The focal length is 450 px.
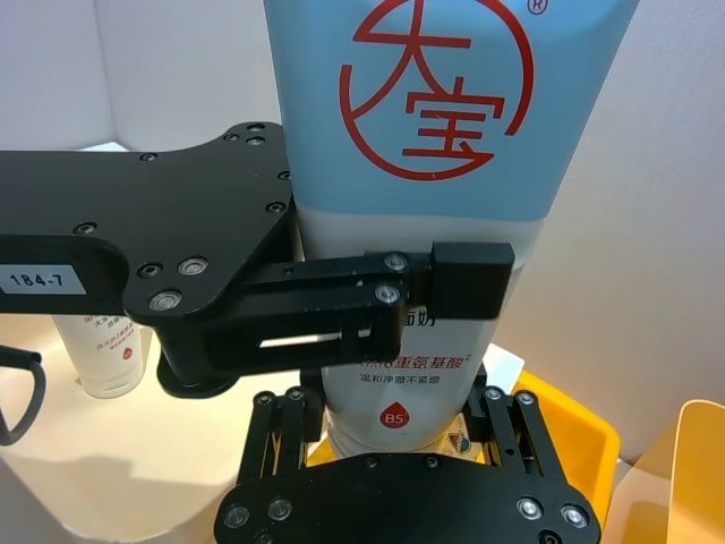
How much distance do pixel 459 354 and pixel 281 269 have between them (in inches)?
2.47

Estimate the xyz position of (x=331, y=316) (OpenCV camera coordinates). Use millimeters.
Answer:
(-7, 10, 96)

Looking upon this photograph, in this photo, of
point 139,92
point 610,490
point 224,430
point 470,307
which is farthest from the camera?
point 139,92

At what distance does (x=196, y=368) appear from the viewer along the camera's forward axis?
8.9 centimetres

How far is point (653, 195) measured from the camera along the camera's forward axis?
0.314 meters

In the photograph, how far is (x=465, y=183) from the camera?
0.093m

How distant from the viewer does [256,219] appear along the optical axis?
0.331 ft

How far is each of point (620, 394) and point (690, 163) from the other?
0.208 metres

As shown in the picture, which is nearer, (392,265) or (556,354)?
(392,265)

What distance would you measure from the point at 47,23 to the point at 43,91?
81 millimetres

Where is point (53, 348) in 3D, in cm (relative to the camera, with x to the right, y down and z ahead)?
(-27.3, 6.7, 38.7)

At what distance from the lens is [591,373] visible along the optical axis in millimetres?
401

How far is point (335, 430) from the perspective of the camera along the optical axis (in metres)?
0.157

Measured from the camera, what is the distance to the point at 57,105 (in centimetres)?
58.7

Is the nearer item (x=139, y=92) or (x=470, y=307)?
(x=470, y=307)

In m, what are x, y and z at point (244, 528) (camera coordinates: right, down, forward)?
(-0.028, 0.061, 0.104)

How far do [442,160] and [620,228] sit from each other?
30.5 centimetres

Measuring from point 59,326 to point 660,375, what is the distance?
463mm

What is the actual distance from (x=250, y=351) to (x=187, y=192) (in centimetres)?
4.6

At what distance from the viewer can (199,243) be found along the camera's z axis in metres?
0.094

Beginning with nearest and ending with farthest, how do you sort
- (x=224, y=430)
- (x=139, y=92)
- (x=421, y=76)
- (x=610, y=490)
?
(x=421, y=76) → (x=610, y=490) → (x=224, y=430) → (x=139, y=92)

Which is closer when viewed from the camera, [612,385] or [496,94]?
[496,94]

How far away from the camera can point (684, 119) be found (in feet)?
0.934
